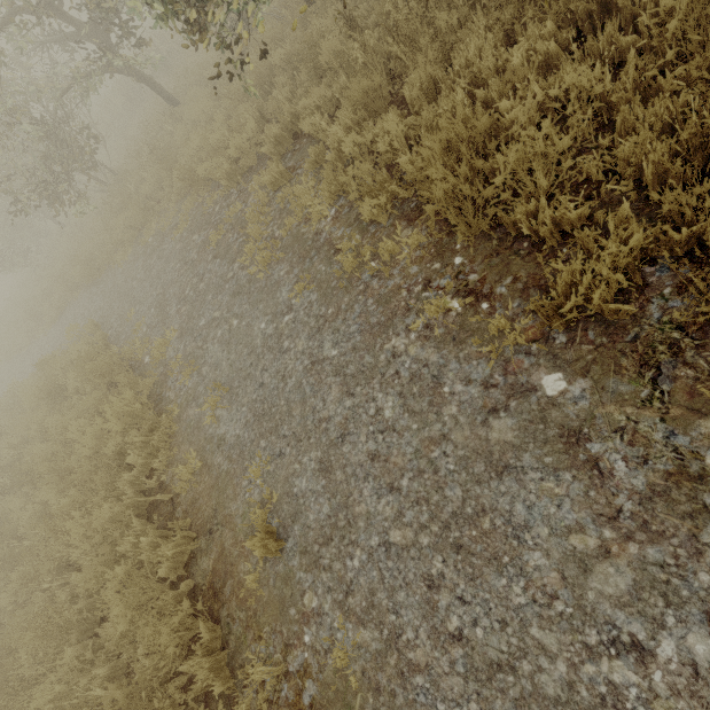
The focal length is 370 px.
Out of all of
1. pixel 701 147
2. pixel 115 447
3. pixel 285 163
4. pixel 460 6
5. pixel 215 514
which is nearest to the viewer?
pixel 701 147

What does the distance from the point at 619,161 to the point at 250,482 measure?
4.27 metres

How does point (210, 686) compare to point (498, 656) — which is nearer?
point (498, 656)

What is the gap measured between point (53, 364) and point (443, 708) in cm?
1015

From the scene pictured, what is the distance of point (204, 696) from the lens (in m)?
3.24

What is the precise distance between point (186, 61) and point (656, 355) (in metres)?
21.3

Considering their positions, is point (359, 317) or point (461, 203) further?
point (359, 317)

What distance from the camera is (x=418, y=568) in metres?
2.54

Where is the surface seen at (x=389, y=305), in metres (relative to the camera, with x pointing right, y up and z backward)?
(0.35, 0.49, -3.66)

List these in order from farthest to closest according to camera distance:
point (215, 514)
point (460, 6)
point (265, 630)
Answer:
point (460, 6)
point (215, 514)
point (265, 630)

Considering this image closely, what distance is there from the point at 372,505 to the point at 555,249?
8.06 ft

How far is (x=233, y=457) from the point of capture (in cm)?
428

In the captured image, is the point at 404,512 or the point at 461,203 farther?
the point at 461,203

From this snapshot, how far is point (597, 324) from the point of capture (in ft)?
7.95

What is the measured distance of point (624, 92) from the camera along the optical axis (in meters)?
2.59

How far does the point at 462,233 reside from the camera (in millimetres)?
3357

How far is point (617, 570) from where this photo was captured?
1.91m

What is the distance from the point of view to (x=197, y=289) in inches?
270

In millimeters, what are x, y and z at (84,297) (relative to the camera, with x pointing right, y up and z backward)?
(-9418, 1998, -12864)

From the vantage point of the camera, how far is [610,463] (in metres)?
2.10

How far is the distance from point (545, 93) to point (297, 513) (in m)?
4.36

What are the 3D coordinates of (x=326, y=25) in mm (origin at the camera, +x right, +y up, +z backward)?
(-498, 5767, -6443)

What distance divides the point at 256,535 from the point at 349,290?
2697 mm
